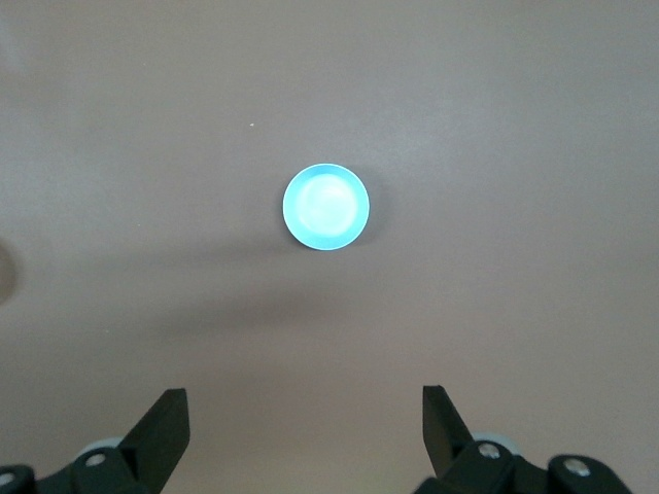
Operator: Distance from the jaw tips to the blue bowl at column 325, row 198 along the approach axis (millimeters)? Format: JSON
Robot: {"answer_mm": 437}
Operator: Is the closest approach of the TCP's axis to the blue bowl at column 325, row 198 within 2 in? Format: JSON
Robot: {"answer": false}
